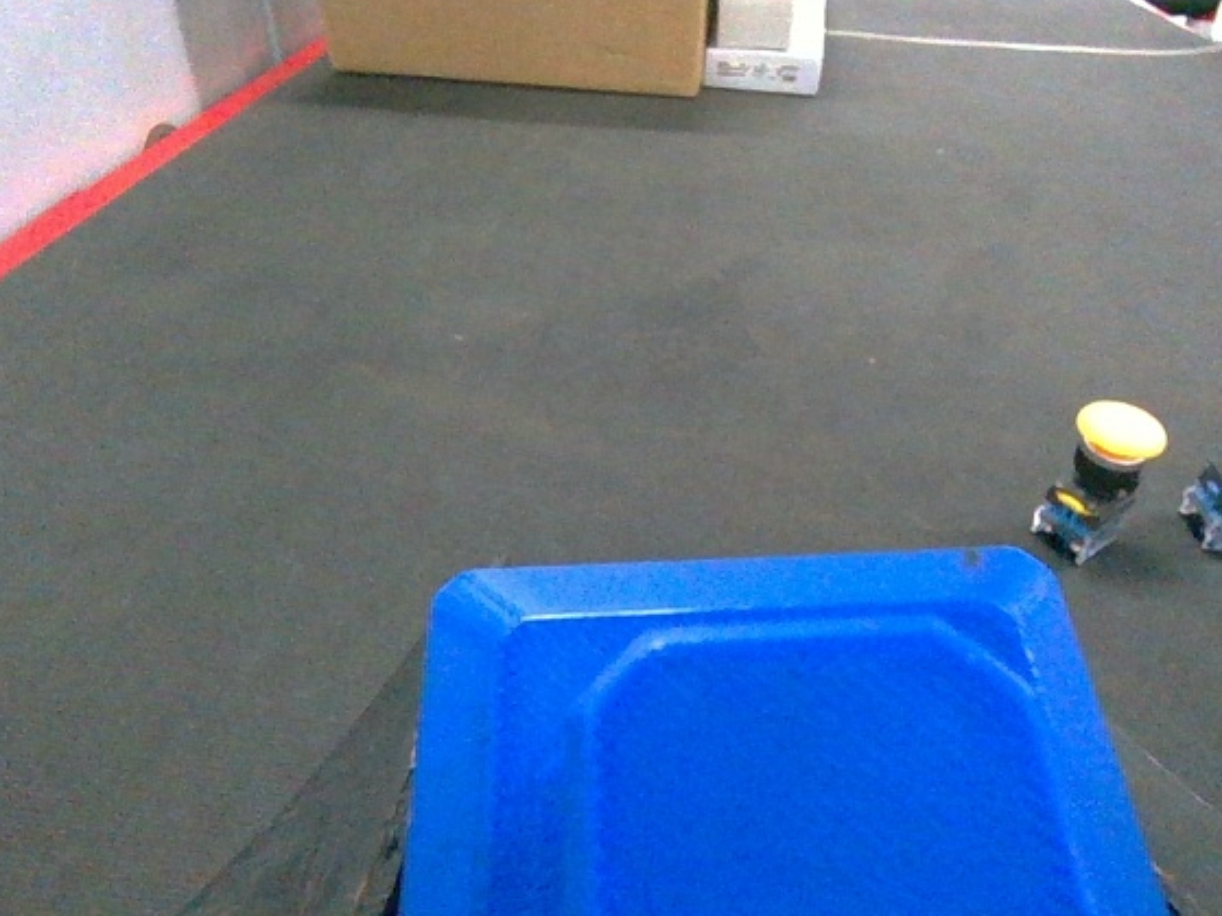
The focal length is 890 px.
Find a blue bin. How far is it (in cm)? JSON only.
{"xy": [864, 735], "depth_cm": 6.2}
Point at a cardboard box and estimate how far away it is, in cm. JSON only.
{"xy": [792, 68], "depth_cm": 106.1}
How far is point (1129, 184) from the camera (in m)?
0.884
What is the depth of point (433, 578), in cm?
43.8
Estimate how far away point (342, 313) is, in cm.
64.3
